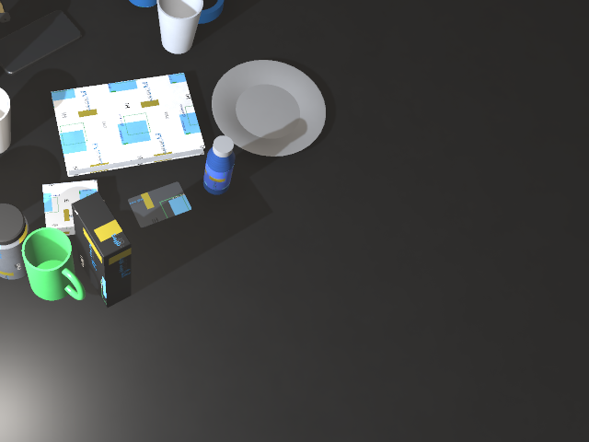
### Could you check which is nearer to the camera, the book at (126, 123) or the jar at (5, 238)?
the jar

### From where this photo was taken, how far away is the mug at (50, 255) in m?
around 1.24m

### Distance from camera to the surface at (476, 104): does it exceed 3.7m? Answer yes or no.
no

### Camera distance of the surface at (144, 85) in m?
around 1.40m

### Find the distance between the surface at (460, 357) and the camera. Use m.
around 1.30m

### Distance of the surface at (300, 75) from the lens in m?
around 1.46m

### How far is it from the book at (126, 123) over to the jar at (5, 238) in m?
around 0.32m

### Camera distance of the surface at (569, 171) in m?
around 1.49m

